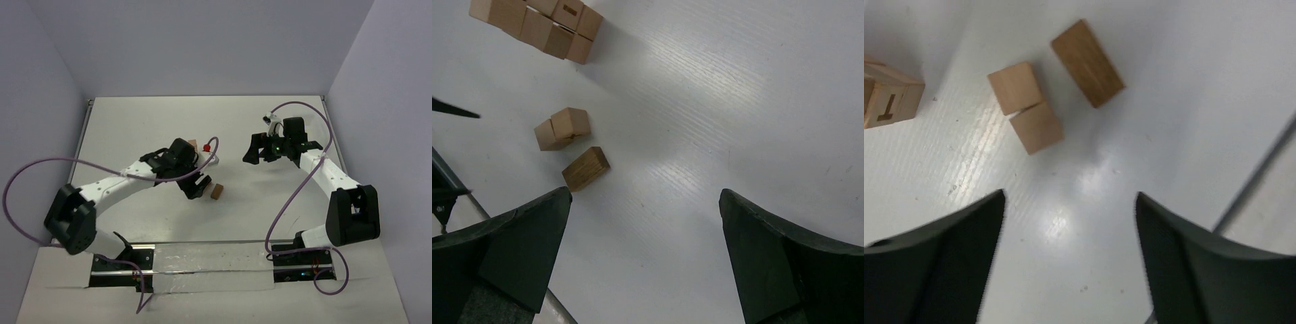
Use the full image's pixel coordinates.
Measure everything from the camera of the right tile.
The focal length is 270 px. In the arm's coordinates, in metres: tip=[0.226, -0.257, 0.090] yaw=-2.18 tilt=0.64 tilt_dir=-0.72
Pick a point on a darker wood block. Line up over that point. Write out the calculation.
Darker wood block: at (1086, 62)
Where the gripper would land: (1065, 160)
Error right in the image ≈ 0.017 m
Error up in the image ≈ 0.079 m
Image right, in the arm's axes = (cos(yaw), sin(yaw)) = (cos(-2.18), sin(-2.18)) = (-0.572, -0.820)
Image up, in the arm's axes = (-sin(yaw), cos(yaw)) = (0.820, -0.572)
Move = error right · image right + error up · image up = 0.017 · (-0.572, -0.820) + 0.079 · (0.820, -0.572) = (0.055, -0.059) m
Goal = tip + move = (0.226, -0.257) + (0.055, -0.059) = (0.281, -0.316) m
Length of the move = √(0.055² + (-0.059)²) = 0.081 m
Lined up to begin with (within 0.02 m)? 0.081 ≥ 0.02, so no
